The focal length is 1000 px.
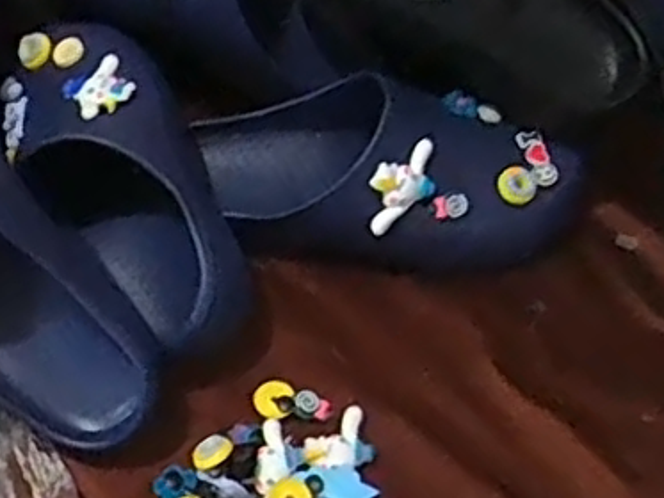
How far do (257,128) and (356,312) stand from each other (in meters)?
0.149

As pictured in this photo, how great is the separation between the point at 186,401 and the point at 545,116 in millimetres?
296

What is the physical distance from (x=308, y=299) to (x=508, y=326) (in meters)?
0.130

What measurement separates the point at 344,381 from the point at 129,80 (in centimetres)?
23.1

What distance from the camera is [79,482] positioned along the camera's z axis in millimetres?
561

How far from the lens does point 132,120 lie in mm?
602

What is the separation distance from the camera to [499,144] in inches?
26.55

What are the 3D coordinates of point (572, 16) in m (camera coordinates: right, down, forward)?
(0.151, -0.147, 0.655)

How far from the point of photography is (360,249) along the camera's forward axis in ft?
2.140

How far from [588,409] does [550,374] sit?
0.108 feet

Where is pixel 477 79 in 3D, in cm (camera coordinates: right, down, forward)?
(9.4, -11.0, 66.7)

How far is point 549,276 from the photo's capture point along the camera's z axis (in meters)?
0.673

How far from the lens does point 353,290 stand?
2.164 feet

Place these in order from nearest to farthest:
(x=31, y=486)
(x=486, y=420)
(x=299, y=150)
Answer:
1. (x=31, y=486)
2. (x=486, y=420)
3. (x=299, y=150)

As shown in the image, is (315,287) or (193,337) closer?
(193,337)

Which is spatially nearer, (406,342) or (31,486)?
(31,486)

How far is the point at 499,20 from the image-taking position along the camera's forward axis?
0.632 m

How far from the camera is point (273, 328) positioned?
0.638 metres

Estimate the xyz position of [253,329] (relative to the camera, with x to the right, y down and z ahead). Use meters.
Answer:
(-0.049, 0.051, 0.623)

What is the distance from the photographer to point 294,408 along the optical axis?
596 mm

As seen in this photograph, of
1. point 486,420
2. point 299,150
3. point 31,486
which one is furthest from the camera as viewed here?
point 299,150

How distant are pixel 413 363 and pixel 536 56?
0.684ft

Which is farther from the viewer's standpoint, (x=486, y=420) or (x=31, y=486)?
(x=486, y=420)
